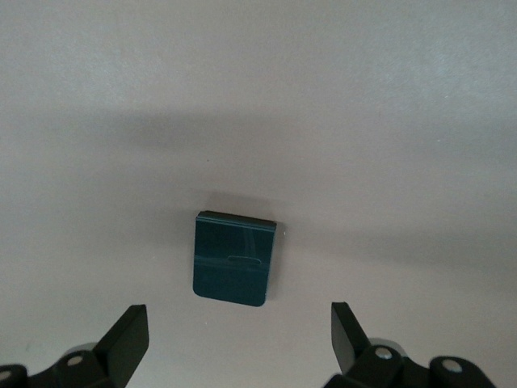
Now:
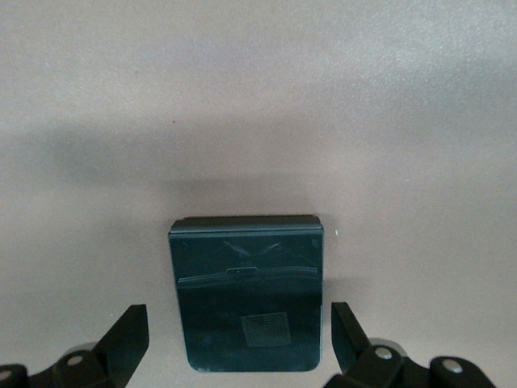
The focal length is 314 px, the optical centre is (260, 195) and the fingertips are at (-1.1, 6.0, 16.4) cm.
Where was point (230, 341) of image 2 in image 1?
[218, 282]
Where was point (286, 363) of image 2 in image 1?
[246, 299]
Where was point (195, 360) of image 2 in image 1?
[197, 288]
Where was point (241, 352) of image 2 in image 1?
[222, 289]
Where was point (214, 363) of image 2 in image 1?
[207, 292]
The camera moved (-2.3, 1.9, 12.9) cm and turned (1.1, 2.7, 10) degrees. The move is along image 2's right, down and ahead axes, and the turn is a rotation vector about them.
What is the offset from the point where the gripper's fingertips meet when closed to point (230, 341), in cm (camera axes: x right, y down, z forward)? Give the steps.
In image 1: (218, 282)
Lens distortion: small
Without the rotation = (218, 282) rotated by (-1.1, -2.7, -10) degrees = (219, 296)
Parallax in y = 296 − 341 = -45 px
Pixels from centre = 296 − 195 = 101 px
Depth = (focal length × move down − pixels from centre × move ahead) / parallax = (314 × 1.9 − 101 × 12.9) / (-45) = (596.6 − 1302.9) / (-45) = -706.3 / (-45) = 15.7 cm
Right of the camera = (x − centre x) × depth / focal length = (230 − 260) × 15.7 / 314 = -1.5 cm
Down from the camera = (y − centre y) × depth / focal length = (341 − 195) × 15.7 / 314 = 7.3 cm
From the fingertips = (right, down, depth) − fingertips = (-1.5, 7.3, 15.7) − (-1.1, 6.0, 16.4) = (-0.4, 1.3, -0.7) cm
Between the fingers? maybe
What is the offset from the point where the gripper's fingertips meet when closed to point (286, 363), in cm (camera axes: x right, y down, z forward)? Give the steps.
In image 1: (246, 299)
Lens distortion: small
Without the rotation = (246, 299) rotated by (-1.1, -2.7, -10) degrees = (250, 308)
Parallax in y = 308 − 363 = -55 px
Pixels from centre = 308 − 195 = 113 px
Depth = (focal length × move down − pixels from centre × move ahead) / parallax = (314 × 1.9 − 113 × 12.9) / (-55) = (596.6 − 1457.7) / (-55) = -861.1 / (-55) = 15.7 cm
Right of the camera = (x − centre x) × depth / focal length = (286 − 260) × 15.7 / 314 = 1.3 cm
Down from the camera = (y − centre y) × depth / focal length = (363 − 195) × 15.7 / 314 = 8.4 cm
From the fingertips = (right, down, depth) − fingertips = (1.3, 8.4, 15.7) − (-1.1, 6.0, 16.4) = (2.4, 2.4, -0.7) cm
Between the fingers? no
